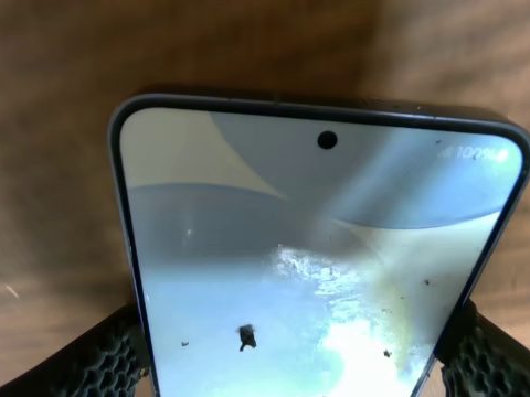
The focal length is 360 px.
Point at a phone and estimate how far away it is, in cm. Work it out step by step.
Position in the image: (316, 208)
Opposite edges: (127, 244), (494, 244)
Size in the image = 494 - 127 = 367 px
True size ≈ 7.3 cm
Distance from the camera = focal length · true size / size in the image = 360 · 7.3 / 367 = 7.2 cm
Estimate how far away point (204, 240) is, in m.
0.070
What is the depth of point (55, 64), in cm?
6.1
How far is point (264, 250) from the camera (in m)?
0.070
